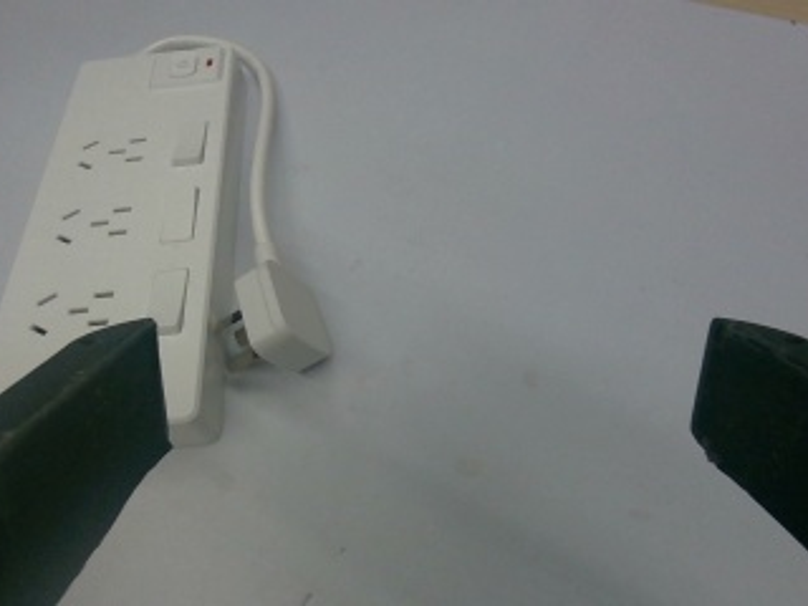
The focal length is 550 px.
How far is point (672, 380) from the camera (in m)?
0.210
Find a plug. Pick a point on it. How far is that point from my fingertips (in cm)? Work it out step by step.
Where the fingertips would meet: at (418, 334), depth ≈ 11.2 cm
Plug: at (276, 329), depth ≈ 19.3 cm
Forward = object depth - fingertip depth = 19.3 - 11.2 = 8.1 cm
Right of the fingertips ≈ -4.3 cm
Down from the fingertips ≈ 0.3 cm
Total distance = √(forward² + right² + down²) = √(8.1² + (-4.3)² + 0.3²) = 9.2 cm
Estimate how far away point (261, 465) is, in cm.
20.3
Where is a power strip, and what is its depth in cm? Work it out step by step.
Location: (124, 258)
Edge pixels: (31, 217), (233, 249)
Size in pixels = √((233 - 31)² + (249 - 217)²) = 205 px
Real size ≈ 9.1 cm
Depth = focal length × real size / size in pixels = 550 × 9.1 / 205 = 24.4 cm
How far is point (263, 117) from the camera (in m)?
0.284
